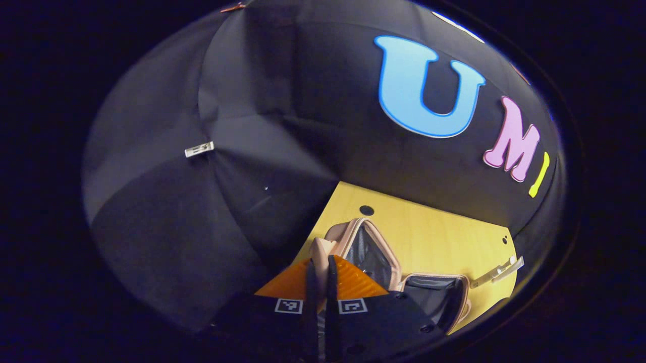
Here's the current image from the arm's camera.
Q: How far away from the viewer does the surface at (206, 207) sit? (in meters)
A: 0.400 meters
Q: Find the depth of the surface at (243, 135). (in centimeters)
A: 44.1 centimeters
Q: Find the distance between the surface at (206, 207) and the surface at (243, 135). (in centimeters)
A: 28.1 centimeters
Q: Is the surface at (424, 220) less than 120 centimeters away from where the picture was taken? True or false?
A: True
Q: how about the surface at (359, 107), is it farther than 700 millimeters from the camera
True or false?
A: False
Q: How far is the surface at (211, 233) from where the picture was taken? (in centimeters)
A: 42.2 centimeters
